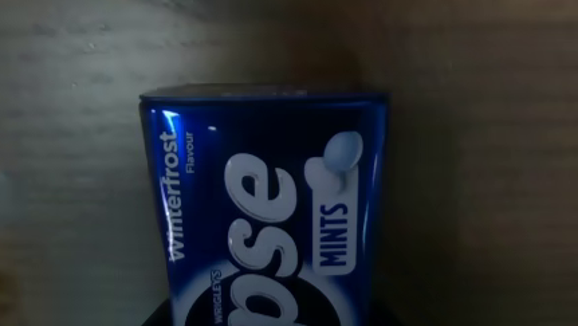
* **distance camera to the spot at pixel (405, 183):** 9 cm
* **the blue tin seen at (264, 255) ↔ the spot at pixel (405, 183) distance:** 4 cm
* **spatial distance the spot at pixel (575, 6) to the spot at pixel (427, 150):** 4 cm
